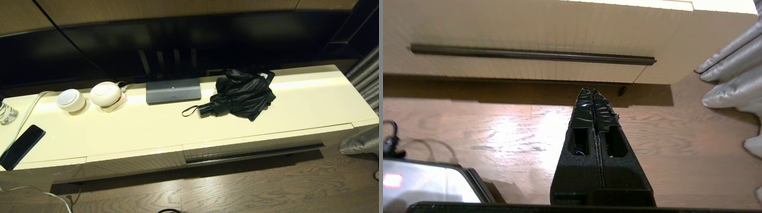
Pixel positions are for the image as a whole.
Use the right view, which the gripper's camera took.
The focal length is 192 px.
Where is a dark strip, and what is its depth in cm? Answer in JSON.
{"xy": [531, 55], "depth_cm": 46.9}
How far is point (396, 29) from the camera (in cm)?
39.6
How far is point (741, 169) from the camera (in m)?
0.69
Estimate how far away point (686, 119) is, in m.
0.74
